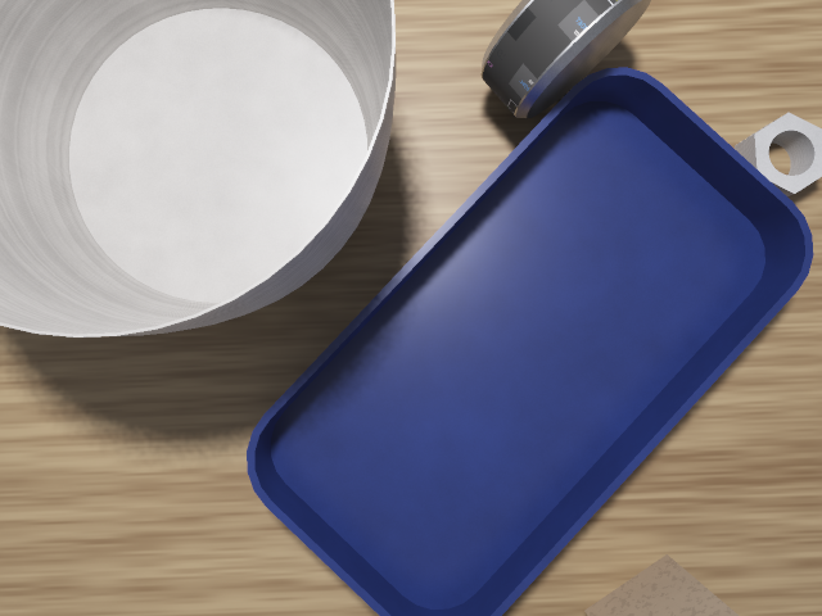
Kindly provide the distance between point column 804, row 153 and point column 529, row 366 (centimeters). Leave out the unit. 19.1
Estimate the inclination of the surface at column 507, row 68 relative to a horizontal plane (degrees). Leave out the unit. 67
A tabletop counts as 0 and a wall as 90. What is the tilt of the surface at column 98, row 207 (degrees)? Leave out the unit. 0
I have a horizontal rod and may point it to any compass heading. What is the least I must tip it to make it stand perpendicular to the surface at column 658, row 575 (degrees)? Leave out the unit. 0
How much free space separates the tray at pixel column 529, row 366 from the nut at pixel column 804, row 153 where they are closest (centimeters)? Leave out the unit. 0.9
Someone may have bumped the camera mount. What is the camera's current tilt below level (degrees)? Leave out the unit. 87
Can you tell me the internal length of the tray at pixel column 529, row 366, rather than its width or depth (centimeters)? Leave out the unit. 28.3
